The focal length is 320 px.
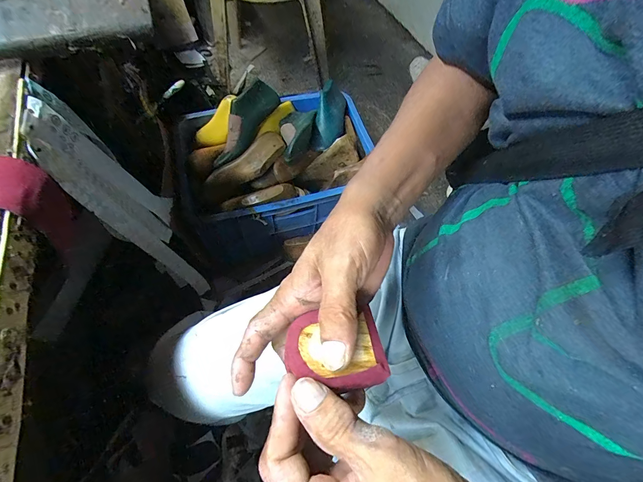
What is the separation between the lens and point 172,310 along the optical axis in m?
0.814

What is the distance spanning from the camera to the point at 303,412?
7.45 inches

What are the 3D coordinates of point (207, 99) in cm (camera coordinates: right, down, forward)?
(-45.2, -55.8, 126.8)

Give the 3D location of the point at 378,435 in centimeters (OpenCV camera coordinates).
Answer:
(3.1, 10.6, 17.4)

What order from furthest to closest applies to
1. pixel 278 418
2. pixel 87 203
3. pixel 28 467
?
pixel 28 467 → pixel 87 203 → pixel 278 418

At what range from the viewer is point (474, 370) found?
0.849 feet

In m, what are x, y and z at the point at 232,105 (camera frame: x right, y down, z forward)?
(-0.232, -0.352, 0.832)

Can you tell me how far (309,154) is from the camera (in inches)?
33.83

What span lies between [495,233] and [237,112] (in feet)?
2.485

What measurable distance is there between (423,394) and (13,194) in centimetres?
39.4

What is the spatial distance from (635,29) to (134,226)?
48.0 centimetres

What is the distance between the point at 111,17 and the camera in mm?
316

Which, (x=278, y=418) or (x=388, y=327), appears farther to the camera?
(x=388, y=327)

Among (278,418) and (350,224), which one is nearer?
(278,418)

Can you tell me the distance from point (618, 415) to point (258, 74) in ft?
5.149

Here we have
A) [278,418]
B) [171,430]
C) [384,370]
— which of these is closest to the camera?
[278,418]

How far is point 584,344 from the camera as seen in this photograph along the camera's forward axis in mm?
195

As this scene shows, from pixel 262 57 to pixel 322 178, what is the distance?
0.905m

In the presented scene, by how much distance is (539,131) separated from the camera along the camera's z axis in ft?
0.736

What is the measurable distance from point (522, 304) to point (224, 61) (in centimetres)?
137.0

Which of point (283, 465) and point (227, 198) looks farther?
point (227, 198)

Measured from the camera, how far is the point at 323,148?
2.831ft

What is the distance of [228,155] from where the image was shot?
84.1 cm
